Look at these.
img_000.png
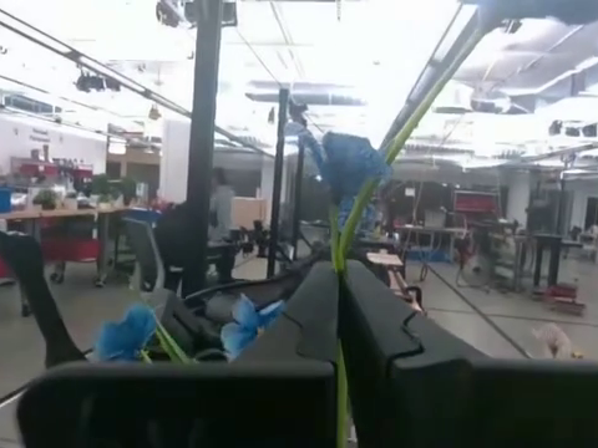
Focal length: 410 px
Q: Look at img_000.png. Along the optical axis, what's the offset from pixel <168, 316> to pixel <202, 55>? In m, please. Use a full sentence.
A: Pixel <202, 55> sits deeper in the scene than pixel <168, 316>, by 0.35 meters.
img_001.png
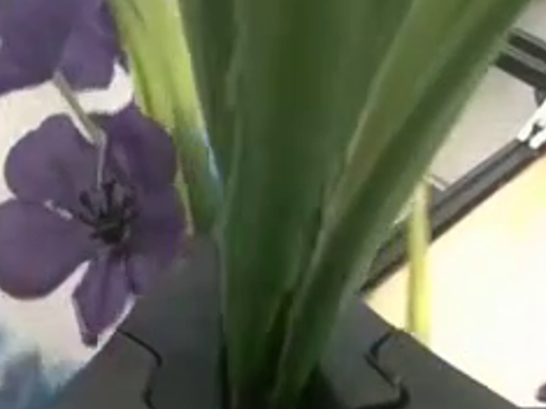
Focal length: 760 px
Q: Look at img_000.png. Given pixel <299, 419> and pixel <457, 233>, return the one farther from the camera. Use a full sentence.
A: Of pixel <299, 419> and pixel <457, 233>, the one sitting further away is pixel <457, 233>.
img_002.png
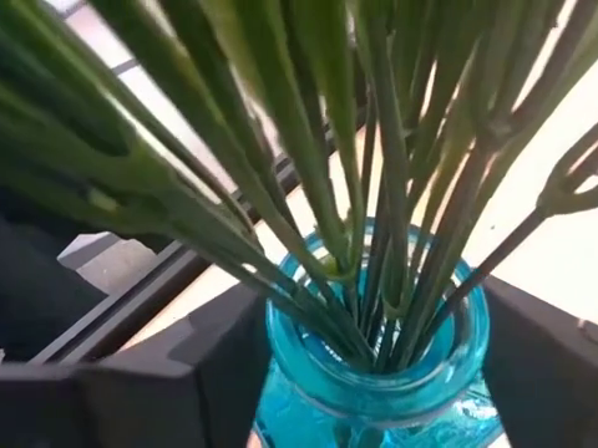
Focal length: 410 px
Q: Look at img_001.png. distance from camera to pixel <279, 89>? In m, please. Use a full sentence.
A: The range from the camera to pixel <279, 89> is 0.07 meters.
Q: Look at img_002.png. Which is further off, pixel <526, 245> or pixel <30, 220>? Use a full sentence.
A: Seen from the camera, of pixel <526, 245> and pixel <30, 220> the further one is pixel <30, 220>.
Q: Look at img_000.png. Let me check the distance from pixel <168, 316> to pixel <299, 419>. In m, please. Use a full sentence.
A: A string stretched from pixel <168, 316> to pixel <299, 419> would measure 0.35 meters.
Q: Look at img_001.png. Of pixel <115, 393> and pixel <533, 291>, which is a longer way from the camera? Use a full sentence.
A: Of pixel <115, 393> and pixel <533, 291>, the one sitting further away is pixel <533, 291>.
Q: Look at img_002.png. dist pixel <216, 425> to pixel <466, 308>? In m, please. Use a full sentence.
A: Measured in 3D, the distance from pixel <216, 425> to pixel <466, 308> is 0.06 meters.
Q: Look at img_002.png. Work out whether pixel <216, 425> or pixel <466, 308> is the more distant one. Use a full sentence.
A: When pixel <216, 425> and pixel <466, 308> are compared by camera distance, the farther is pixel <466, 308>.
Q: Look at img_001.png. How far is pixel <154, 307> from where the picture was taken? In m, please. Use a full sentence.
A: The depth of pixel <154, 307> is 0.08 meters.
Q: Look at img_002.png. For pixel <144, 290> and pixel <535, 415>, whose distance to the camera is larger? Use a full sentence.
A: When pixel <144, 290> and pixel <535, 415> are compared by camera distance, the farther is pixel <144, 290>.
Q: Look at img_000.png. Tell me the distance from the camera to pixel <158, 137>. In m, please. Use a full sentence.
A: The distance between the camera and pixel <158, 137> comes out to 5.19 meters.
